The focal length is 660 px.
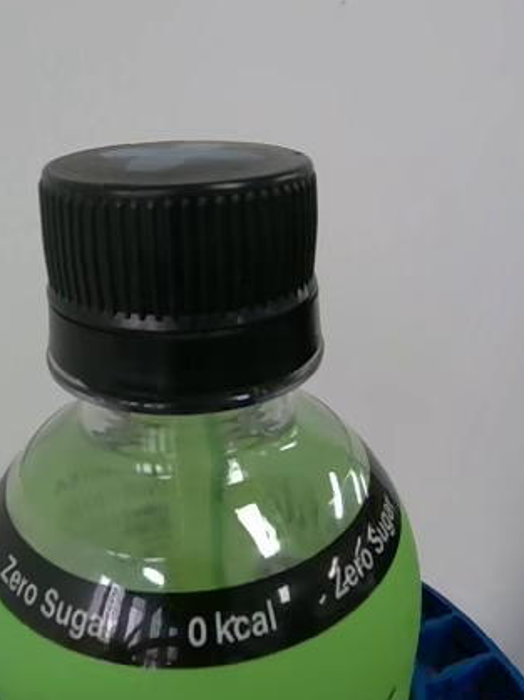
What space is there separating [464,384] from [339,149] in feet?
0.668

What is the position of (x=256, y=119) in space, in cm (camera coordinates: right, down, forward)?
(-0.2, -9.1, 26.3)

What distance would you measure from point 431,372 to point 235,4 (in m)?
0.241

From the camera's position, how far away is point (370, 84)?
30.2 centimetres

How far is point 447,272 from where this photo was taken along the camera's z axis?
38.9 centimetres

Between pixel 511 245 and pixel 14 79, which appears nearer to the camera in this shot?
pixel 14 79

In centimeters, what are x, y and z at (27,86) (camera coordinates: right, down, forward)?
(-7.4, -8.4, 20.6)

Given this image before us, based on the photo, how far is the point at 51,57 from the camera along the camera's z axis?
0.208 meters

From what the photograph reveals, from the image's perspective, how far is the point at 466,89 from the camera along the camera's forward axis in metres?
0.355

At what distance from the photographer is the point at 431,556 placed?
473mm

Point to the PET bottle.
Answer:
(200,622)

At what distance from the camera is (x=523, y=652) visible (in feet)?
2.169

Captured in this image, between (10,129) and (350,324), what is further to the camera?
(350,324)

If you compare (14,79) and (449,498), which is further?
(449,498)

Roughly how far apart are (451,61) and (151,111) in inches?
7.06

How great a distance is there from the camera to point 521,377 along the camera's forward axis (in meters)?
0.494

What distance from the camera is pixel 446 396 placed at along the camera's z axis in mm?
426

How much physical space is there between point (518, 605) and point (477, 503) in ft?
0.601
